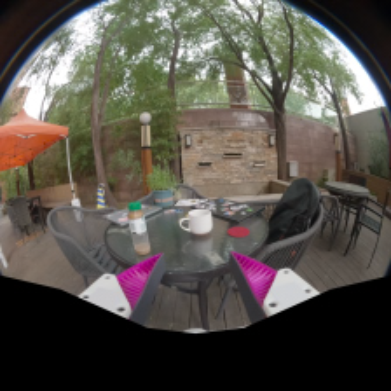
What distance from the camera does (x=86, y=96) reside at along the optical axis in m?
2.39

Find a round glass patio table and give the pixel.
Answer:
(184, 248)

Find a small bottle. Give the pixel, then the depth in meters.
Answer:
[138,229], 0.421 meters

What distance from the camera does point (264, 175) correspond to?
3868 millimetres

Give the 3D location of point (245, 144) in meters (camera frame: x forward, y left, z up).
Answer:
(3.725, -1.308, 1.338)

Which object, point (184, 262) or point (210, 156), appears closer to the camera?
point (184, 262)

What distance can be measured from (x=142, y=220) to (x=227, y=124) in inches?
154.57

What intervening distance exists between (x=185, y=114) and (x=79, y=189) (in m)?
3.65

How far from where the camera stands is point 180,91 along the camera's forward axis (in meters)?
3.45

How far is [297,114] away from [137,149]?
4.88 metres

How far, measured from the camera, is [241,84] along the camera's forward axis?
3.42 meters

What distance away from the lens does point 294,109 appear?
3486mm

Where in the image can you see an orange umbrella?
(27, 140)

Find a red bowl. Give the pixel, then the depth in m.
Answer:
[240, 229], 0.580 m

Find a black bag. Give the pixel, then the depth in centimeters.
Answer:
(294, 212), 65.9 centimeters

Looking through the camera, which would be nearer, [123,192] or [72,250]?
[72,250]

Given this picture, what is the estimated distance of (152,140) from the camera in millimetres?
3108

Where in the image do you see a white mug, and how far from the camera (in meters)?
[198, 220], 0.545 meters

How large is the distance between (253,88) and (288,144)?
197.0 cm

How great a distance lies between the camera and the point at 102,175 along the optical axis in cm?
305.1

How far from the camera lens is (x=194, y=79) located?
132.15 inches

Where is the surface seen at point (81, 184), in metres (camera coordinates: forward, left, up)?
(3.376, 3.206, 0.299)

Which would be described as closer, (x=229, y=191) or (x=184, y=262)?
(x=184, y=262)
